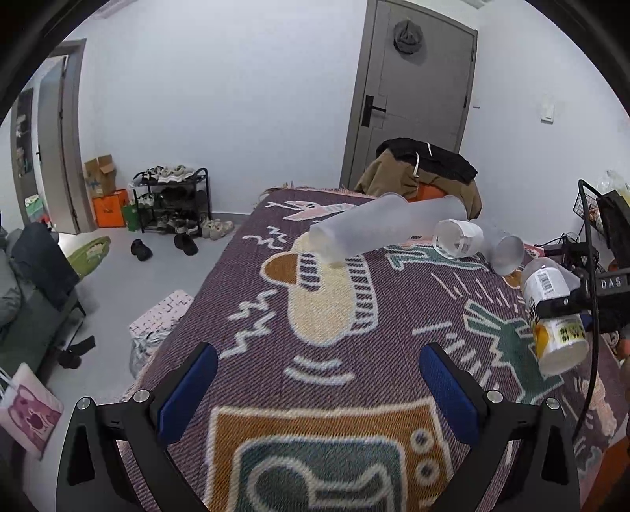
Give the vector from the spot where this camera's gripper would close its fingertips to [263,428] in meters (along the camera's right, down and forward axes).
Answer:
(-0.039, 0.079, 0.019)

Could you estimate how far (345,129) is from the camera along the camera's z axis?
4.733ft

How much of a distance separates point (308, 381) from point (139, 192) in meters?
2.09

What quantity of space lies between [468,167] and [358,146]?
834 mm

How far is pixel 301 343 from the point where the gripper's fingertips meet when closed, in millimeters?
94

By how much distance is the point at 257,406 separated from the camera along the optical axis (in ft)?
0.54

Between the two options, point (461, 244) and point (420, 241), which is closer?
point (461, 244)

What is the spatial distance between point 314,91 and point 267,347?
1.66 meters

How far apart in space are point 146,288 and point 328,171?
4.748ft

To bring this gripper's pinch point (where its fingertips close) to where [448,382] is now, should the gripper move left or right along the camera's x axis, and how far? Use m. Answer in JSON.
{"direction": "right", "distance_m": 0.052}

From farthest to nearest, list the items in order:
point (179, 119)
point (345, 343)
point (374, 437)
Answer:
point (179, 119)
point (345, 343)
point (374, 437)

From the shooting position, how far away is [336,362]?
20.5 cm

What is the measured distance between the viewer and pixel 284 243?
1.165 ft

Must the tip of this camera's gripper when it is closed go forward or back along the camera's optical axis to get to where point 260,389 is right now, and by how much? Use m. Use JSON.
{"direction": "forward", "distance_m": 0.046}

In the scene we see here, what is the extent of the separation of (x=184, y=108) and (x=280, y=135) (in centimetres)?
79.2

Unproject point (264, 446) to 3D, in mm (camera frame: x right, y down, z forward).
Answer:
(-38, 123, 138)

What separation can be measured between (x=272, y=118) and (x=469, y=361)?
1711mm

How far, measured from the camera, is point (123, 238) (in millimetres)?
1590

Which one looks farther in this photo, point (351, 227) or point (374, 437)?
point (351, 227)

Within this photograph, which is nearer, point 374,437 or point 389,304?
point 374,437

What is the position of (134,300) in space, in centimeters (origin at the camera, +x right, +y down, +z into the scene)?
(-106.2, 15.6, 111.7)

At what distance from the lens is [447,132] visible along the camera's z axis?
4.566ft

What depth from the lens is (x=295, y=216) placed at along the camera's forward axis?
433 mm

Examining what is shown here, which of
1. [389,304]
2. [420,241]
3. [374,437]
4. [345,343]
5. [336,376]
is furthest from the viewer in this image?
[420,241]

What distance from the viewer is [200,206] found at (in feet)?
5.37

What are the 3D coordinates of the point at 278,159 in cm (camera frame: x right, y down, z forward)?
(-27.5, -80.9, 157.1)

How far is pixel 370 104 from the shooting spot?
1.32 meters
